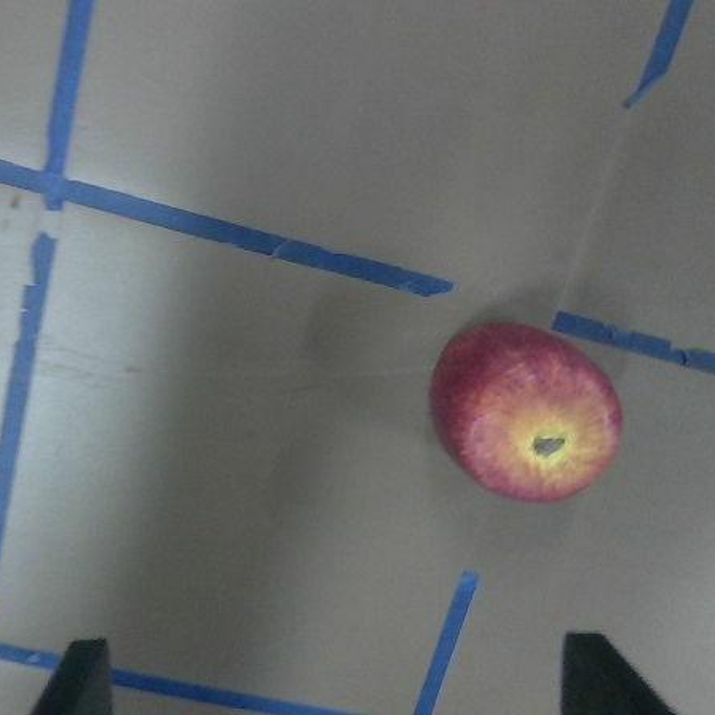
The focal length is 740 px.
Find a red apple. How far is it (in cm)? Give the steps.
Location: (527, 414)
Edges: (452, 340), (592, 480)
Span in pixels = sqrt((592 - 452)^2 + (480 - 340)^2) = 198 px
Real span: about 8.4 cm
Distance = focal length * real span / span in pixels = 740 * 8.4 / 198 = 31.4 cm
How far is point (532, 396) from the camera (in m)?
0.295
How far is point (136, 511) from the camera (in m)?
0.367
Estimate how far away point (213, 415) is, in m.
0.356
